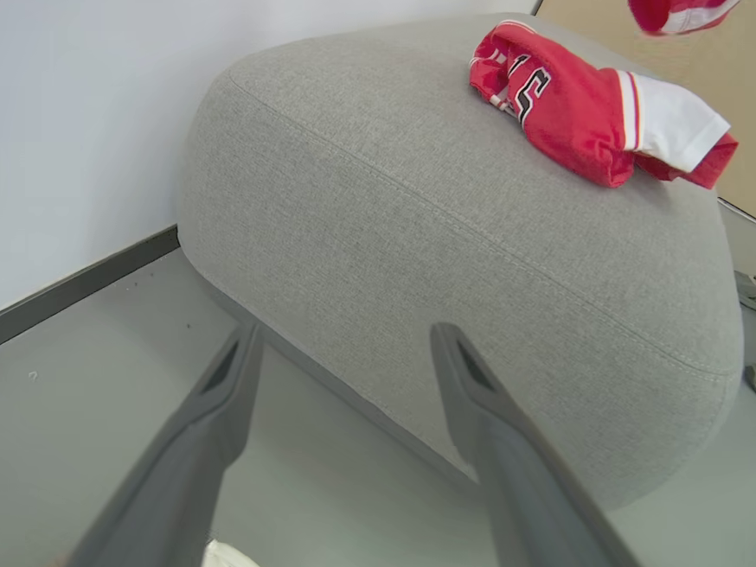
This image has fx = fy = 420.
Should a rope on the clothing be pulled leftwards to centre it in the frame?
[A] yes [B] no
[A] yes
If this photo were rotated 180 degrees, which side would the clothing be on, left or right?
[A] left [B] right
[A] left
Which way should the dark baseboard at (x=16, y=320) slide to reach the nearer side edge of the photo, left or right?
[A] left [B] right
[A] left
